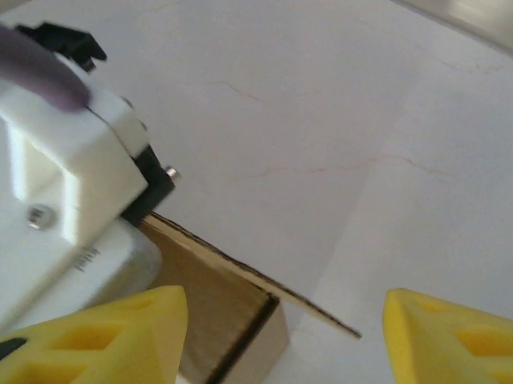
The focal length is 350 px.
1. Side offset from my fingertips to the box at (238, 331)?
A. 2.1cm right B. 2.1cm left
B
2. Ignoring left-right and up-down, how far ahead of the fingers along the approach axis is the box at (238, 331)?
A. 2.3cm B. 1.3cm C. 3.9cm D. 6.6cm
C
